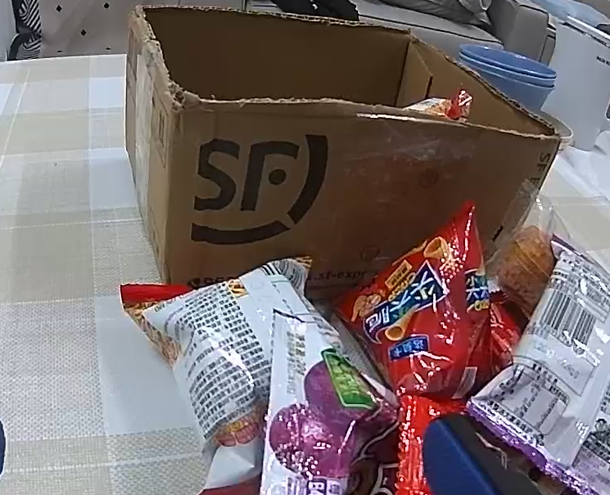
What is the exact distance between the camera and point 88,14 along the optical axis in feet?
8.096

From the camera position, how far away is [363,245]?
312 mm

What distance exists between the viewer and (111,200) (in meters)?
0.393

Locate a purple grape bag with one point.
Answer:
(326, 492)

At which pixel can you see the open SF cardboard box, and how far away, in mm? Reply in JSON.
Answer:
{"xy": [309, 181], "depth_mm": 272}

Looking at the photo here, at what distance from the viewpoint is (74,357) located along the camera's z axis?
26.4cm

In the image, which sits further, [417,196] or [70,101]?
[70,101]

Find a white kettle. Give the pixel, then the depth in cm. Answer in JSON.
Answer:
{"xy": [596, 91], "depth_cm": 114.0}

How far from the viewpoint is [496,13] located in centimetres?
246.0

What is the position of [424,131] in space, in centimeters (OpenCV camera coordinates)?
(6.7, -6.4, 27.3)

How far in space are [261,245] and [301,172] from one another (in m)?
0.050

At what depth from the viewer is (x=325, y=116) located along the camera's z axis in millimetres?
251

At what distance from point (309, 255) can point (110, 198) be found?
19.0cm

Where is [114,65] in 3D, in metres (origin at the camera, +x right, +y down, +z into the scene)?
(-0.259, -0.261, 0.650)

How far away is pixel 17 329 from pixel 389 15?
7.347 ft

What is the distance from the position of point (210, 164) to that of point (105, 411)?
0.457 ft

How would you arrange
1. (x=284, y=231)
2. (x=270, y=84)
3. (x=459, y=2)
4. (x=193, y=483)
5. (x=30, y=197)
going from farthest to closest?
(x=459, y=2) > (x=270, y=84) > (x=30, y=197) > (x=284, y=231) > (x=193, y=483)

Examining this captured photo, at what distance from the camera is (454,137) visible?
0.282 m

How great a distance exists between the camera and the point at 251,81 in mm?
467

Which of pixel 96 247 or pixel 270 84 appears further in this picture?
pixel 270 84
